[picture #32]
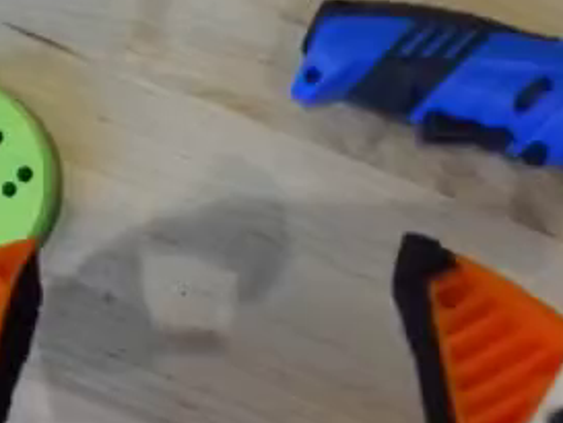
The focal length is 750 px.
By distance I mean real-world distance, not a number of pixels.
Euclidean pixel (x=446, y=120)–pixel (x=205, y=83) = 101 mm
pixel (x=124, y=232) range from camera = 315 mm
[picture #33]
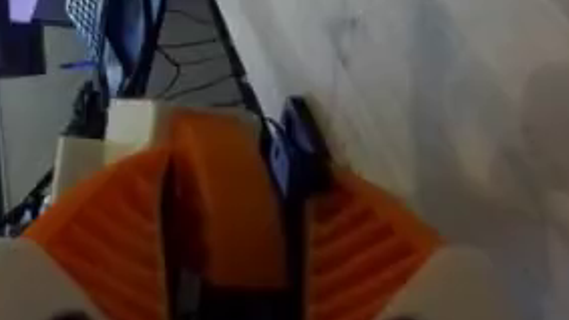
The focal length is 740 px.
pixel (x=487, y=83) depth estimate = 318 mm
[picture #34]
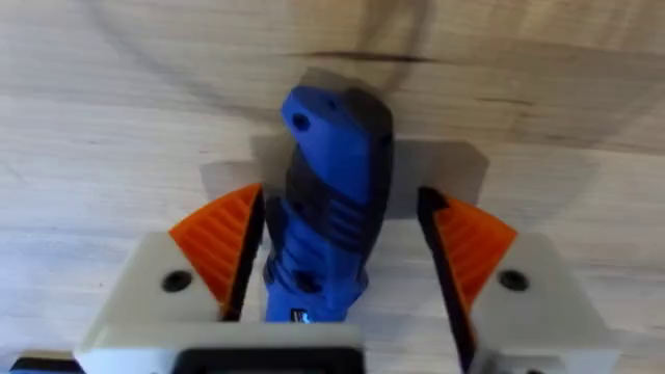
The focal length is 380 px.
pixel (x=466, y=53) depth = 154 mm
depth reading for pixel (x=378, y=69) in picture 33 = 403 mm
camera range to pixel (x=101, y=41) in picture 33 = 1126 mm
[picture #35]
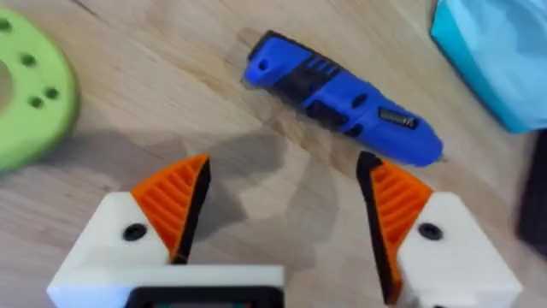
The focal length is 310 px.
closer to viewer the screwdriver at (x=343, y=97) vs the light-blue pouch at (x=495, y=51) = The screwdriver
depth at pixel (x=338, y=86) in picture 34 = 164 mm
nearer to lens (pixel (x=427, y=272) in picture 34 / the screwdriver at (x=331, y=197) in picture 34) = The screwdriver at (x=331, y=197) in picture 34
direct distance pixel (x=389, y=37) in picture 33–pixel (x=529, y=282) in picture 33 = 147 mm
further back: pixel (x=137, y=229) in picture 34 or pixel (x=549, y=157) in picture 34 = Pixel (x=137, y=229) in picture 34
